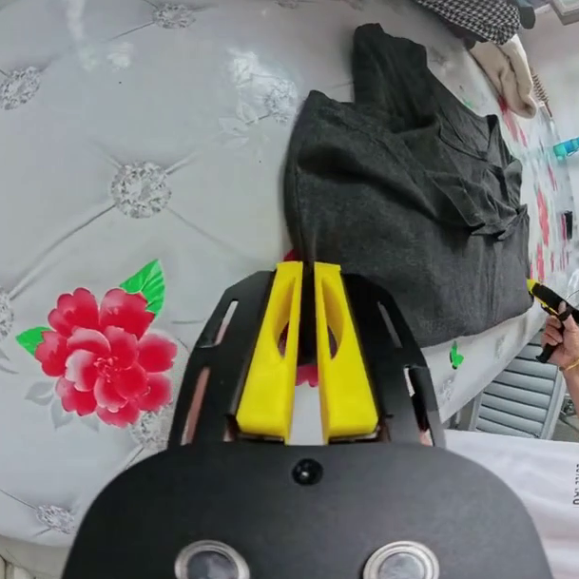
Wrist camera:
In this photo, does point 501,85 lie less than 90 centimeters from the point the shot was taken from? Yep.
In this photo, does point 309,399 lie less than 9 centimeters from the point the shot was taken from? Nope.
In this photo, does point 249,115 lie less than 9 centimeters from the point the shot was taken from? Nope.
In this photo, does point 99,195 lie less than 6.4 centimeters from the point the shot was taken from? Nope.
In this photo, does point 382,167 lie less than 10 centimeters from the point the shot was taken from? Nope.
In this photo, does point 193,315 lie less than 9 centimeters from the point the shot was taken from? Nope.
